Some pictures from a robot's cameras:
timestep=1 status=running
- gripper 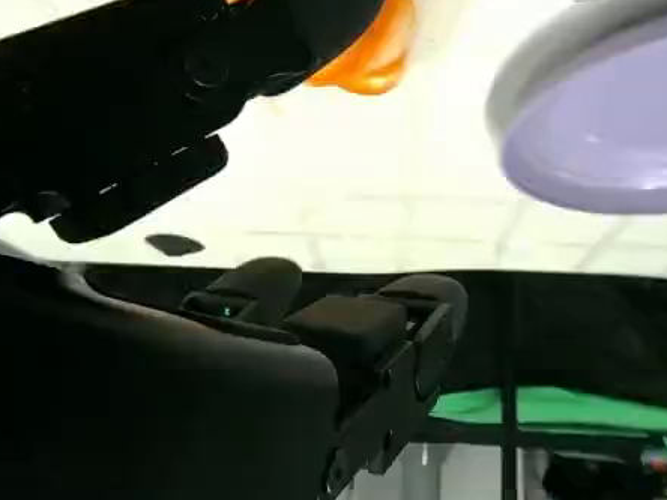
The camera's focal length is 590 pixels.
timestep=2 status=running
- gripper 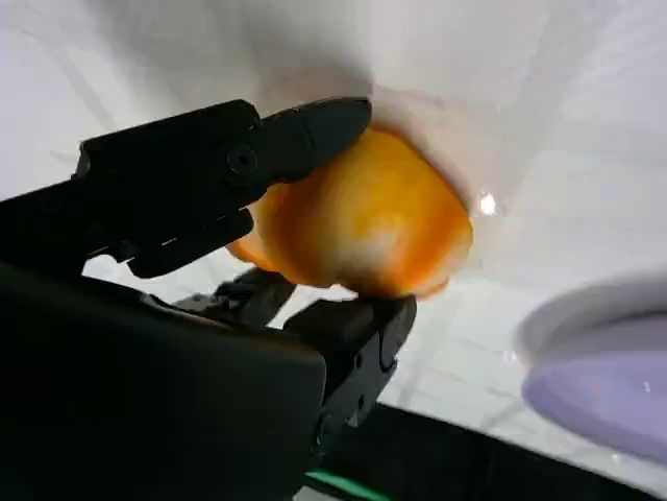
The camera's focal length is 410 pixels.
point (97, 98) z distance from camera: 170 mm
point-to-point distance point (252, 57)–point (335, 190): 54 mm
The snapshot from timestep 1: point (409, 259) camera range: 574 mm
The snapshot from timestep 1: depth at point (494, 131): 346 mm
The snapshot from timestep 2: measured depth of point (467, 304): 226 mm
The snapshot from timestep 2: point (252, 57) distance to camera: 127 mm
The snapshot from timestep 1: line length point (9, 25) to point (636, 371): 913 mm
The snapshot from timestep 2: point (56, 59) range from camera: 158 mm
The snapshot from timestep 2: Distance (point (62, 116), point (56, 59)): 39 mm
